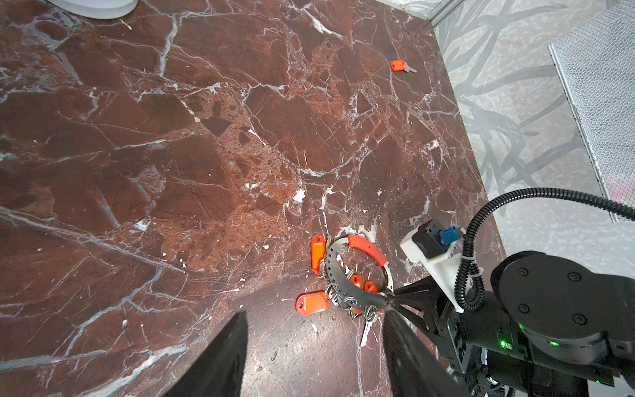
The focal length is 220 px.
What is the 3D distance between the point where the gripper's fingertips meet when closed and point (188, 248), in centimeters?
18.7

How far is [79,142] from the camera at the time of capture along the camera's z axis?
201 millimetres

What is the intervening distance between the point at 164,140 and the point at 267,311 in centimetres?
20.8

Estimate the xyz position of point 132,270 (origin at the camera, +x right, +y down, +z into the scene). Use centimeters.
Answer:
(-16.7, 6.2, 20.3)

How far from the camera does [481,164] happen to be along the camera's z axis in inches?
25.97

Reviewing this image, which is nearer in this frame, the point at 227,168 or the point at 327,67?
the point at 227,168

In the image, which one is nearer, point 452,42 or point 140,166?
point 140,166

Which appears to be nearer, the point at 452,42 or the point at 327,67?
the point at 327,67

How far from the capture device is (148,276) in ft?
0.681

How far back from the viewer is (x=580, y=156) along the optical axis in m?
0.506

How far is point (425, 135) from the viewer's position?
1.653ft

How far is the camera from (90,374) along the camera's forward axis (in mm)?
177

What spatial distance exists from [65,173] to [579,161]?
2.888 feet

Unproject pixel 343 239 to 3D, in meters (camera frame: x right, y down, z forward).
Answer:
(0.041, 0.058, 0.328)

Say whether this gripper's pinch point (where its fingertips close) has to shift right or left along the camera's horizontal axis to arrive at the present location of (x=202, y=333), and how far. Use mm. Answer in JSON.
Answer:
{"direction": "left", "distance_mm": 112}

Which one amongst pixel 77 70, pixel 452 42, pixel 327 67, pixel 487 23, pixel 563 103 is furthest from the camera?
pixel 452 42

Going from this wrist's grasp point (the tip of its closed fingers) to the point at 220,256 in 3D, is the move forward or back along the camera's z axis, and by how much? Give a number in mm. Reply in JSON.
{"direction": "forward", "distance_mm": 148}

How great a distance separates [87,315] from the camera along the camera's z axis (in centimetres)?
18.3

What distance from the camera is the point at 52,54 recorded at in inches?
7.99

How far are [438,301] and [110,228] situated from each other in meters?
0.350

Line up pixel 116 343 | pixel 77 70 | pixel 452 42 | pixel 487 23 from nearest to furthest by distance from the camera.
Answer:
pixel 116 343 → pixel 77 70 → pixel 487 23 → pixel 452 42

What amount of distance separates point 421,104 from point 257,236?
1.557 feet

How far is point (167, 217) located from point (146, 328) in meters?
0.094

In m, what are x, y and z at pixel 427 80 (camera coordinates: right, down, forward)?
(0.278, -0.274, 0.558)

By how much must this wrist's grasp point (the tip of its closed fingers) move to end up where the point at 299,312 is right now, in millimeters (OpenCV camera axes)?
(-20, 81, 180)

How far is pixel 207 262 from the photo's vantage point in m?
0.234

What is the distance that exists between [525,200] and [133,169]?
831 mm
